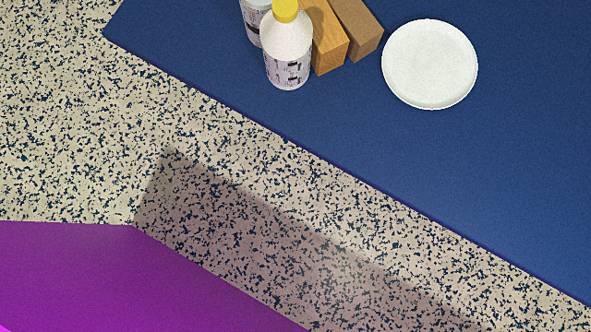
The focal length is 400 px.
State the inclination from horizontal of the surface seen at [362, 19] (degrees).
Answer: 0
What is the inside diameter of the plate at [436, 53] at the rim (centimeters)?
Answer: 14.6
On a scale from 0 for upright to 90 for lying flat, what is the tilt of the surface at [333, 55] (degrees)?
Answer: 0
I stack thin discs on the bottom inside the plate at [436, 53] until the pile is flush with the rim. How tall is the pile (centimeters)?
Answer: 0.9
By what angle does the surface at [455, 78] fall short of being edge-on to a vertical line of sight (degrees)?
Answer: 90
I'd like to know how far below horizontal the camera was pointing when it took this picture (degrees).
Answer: 81
